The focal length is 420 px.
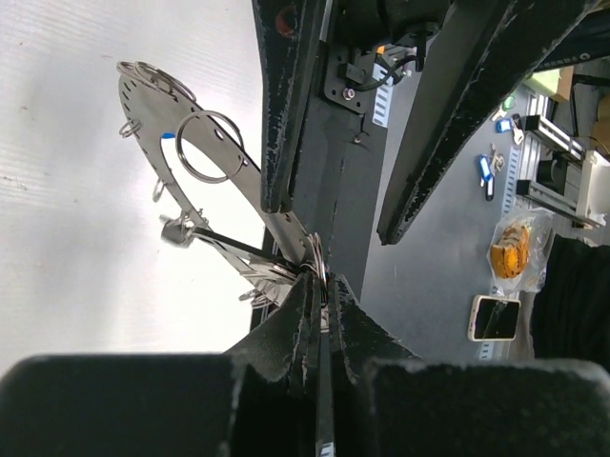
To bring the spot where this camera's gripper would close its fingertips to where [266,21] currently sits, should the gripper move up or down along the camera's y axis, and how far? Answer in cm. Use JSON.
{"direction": "up", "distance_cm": 6.4}

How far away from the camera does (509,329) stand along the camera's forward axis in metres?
0.759

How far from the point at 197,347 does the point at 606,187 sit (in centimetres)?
94.3

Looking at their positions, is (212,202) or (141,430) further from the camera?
(212,202)

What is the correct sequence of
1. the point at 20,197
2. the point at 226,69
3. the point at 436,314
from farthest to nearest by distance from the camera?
the point at 436,314 > the point at 226,69 > the point at 20,197

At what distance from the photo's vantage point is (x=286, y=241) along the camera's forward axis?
0.485 feet

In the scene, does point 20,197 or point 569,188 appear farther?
point 569,188

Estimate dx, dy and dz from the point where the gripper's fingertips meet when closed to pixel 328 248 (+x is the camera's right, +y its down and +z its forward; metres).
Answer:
(0.020, 0.003, 0.339)

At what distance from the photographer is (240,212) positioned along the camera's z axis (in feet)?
1.361

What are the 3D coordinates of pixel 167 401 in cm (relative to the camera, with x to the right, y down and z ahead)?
(-1.0, 1.3, 3.2)

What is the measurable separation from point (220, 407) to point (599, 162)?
1120 millimetres

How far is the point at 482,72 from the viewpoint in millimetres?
87

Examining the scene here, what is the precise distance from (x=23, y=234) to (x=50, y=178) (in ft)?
0.147

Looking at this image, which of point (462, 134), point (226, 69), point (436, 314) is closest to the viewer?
point (462, 134)

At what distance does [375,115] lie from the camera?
517 mm

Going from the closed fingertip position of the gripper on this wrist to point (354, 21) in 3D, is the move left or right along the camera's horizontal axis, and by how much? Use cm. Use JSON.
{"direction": "right", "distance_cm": 4.6}

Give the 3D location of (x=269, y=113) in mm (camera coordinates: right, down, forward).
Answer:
(-9, -28, 102)

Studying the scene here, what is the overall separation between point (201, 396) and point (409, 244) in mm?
570

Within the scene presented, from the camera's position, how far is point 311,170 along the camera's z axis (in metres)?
0.467

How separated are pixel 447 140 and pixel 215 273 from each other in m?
0.336

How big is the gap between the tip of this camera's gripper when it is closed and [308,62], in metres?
0.079

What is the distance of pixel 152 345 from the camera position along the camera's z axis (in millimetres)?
373

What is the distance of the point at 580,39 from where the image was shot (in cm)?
60.1

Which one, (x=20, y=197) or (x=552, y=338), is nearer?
(x=20, y=197)

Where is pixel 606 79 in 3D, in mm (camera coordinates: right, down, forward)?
(2132, -1055, 2777)

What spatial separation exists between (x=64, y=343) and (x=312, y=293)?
0.965 ft

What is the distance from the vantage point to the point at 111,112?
339mm
